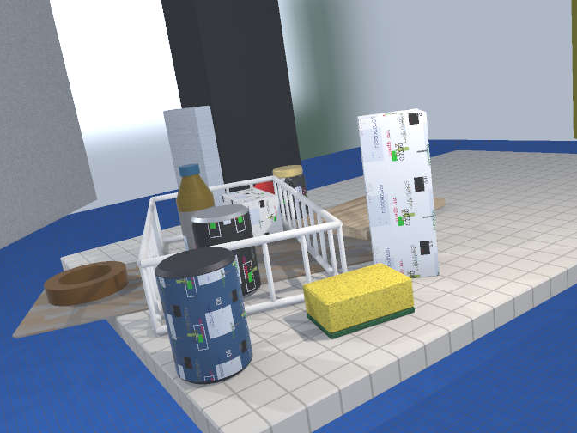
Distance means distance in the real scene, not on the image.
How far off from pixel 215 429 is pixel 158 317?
23.2cm

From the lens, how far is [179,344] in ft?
1.574

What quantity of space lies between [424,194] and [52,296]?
0.520m

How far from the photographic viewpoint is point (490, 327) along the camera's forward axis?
0.548m

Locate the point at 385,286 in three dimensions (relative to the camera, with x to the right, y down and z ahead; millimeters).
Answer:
(101, 72, 543)

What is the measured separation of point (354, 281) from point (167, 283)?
0.669ft

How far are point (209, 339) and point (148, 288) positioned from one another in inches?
5.76

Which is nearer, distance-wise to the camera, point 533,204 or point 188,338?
point 188,338

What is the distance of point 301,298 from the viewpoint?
627mm

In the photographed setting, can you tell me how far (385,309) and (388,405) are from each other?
97.0 cm

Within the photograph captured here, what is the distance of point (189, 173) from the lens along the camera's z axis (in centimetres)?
77.7

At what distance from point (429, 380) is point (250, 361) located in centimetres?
113.1

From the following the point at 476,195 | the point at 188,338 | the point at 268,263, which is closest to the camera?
the point at 188,338

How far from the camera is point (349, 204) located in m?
1.041

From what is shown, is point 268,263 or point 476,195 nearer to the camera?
point 268,263

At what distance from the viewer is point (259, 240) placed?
1.973 ft

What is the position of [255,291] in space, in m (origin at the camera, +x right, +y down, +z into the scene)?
(-0.042, 0.097, 0.684)

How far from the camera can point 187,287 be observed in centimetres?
45.9

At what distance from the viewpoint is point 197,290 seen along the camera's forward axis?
0.460m

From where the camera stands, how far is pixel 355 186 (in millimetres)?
1250

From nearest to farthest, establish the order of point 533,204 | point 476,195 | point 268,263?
point 268,263, point 533,204, point 476,195

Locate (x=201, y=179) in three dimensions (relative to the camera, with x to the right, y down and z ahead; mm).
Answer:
(-129, -54, 790)
